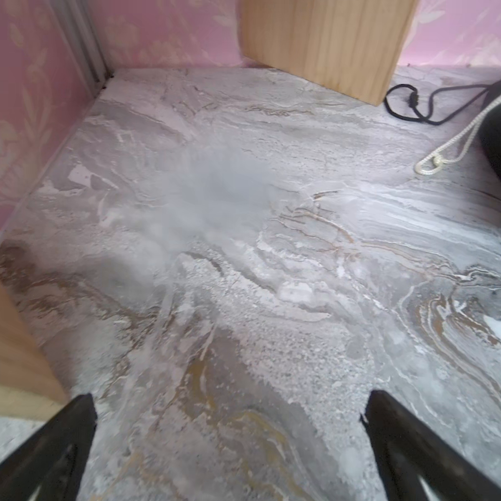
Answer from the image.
**Question:** To get the tool pointing straight at the white drawstring, which way do I go and by how much? (in metres) No need to be exact.
**Answer:** Right by 0.19 m, up by 0.04 m

**Question:** How much does the wrist need to advance for the fingertips to be even with the white drawstring? (in metres) No need to be exact.
**Answer:** 0.19 m

